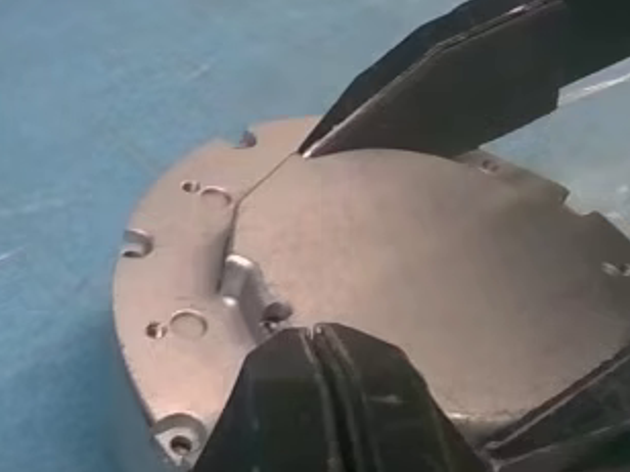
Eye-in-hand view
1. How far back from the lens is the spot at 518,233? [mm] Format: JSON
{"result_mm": 127}
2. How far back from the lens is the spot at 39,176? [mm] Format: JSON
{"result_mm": 195}
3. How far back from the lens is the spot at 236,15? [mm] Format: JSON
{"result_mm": 271}
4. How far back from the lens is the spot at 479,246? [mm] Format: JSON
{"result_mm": 124}
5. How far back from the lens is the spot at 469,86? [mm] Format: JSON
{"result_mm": 139}
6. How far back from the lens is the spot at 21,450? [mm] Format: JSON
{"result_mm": 138}
